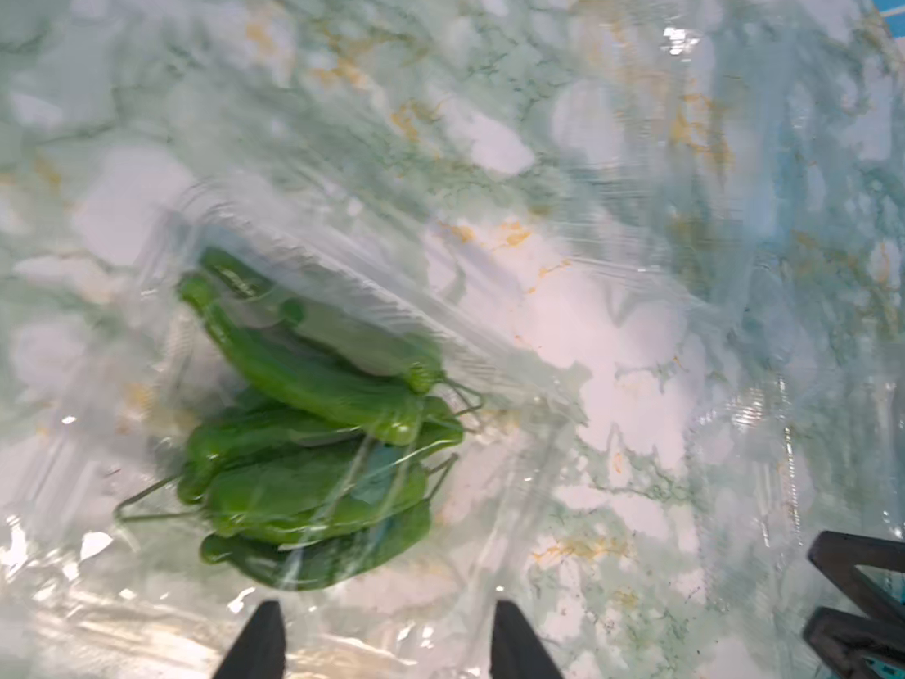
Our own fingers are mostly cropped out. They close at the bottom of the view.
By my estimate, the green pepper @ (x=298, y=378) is 21.4 cm from the camera.
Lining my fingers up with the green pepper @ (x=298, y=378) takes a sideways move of 3.0 cm to the left.
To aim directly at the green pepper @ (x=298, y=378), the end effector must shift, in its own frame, down.
